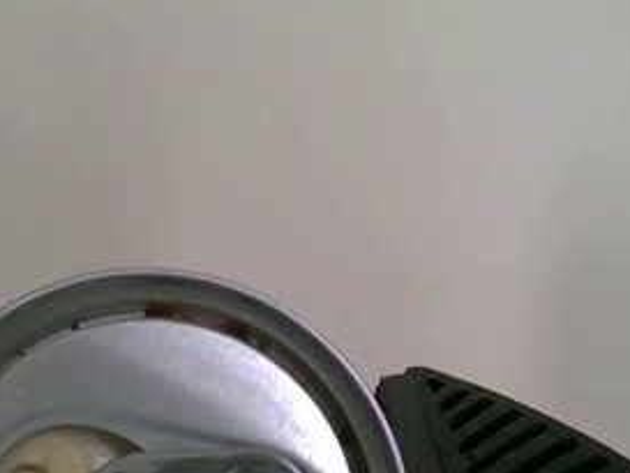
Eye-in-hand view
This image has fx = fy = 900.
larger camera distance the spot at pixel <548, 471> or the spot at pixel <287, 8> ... the spot at pixel <287, 8>
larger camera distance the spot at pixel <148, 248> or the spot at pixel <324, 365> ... the spot at pixel <148, 248>
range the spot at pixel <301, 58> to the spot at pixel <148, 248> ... 75 millimetres
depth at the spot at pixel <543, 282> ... 267 millimetres
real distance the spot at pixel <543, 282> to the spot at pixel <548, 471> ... 173 millimetres
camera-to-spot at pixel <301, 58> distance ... 280 millimetres
